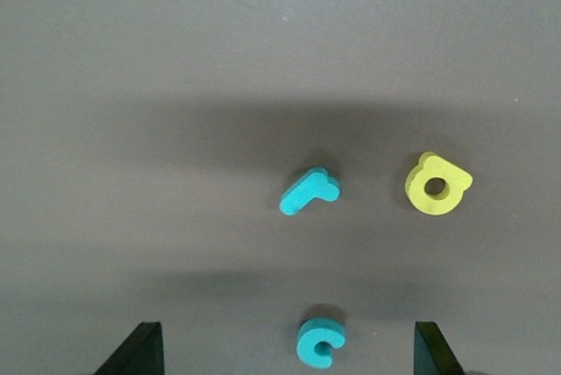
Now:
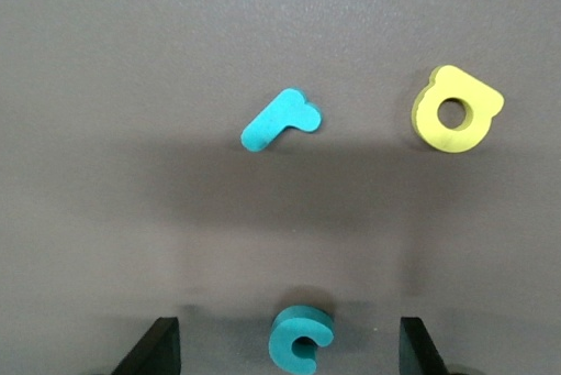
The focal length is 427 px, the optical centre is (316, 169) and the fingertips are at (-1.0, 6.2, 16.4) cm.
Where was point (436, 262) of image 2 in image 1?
[422, 287]
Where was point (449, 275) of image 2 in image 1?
[431, 295]
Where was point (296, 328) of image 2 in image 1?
[317, 336]
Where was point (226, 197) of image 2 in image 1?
[267, 245]
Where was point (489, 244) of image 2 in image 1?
[461, 274]
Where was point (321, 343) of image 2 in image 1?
[335, 346]
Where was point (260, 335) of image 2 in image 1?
[289, 339]
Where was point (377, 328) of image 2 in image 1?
[376, 332]
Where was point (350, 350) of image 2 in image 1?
[357, 348]
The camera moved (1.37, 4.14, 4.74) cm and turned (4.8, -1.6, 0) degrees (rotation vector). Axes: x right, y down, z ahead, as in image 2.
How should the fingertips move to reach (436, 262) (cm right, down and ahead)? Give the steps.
Same point in image 1: (422, 287)
Lens distortion: small
Corrected for the turn = (422, 287) rotated by (-4.8, 1.6, 0) degrees = (438, 328)
Disparity in y = 328 − 262 = 66 px
Pixels from centre = 328 − 169 = 159 px
Depth = (focal length × move down − pixels from centre × move ahead) / disparity = (427 × 4.14 − 159 × 4.74) / 66 = (1767.78 − 753.66) / 66 = 1014.12 / 66 = 15.4 cm
Right of the camera = (x − centre x) × depth / focal length = (436 − 316) × 15.4 / 427 = 4.3 cm
Down from the camera = (y − centre y) × depth / focal length = (262 − 169) × 15.4 / 427 = 3.4 cm
Offset = (right, down, depth) − fingertips = (4.3, 3.4, 15.4) − (-1.0, 6.2, 16.4) = (5.3, -2.8, -1.0) cm
Between the fingers? no
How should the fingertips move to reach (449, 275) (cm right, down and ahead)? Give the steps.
Same point in image 1: (431, 295)
Lens distortion: small
Corrected for the turn = (431, 295) rotated by (-4.8, 1.6, 0) degrees = (447, 336)
Disparity in y = 336 − 275 = 61 px
Pixels from centre = 336 − 169 = 167 px
Depth = (focal length × move down − pixels from centre × move ahead) / disparity = (427 × 4.14 − 167 × 4.74) / 61 = (1767.78 − 791.58) / 61 = 976.2 / 61 = 16.0 cm
Right of the camera = (x − centre x) × depth / focal length = (449 − 316) × 16.0 / 427 = 5.0 cm
Down from the camera = (y − centre y) × depth / focal length = (275 − 169) × 16.0 / 427 = 4.0 cm
Offset = (right, down, depth) − fingertips = (5.0, 4.0, 16.0) − (-1.0, 6.2, 16.4) = (6.0, -2.2, -0.4) cm
Between the fingers? no
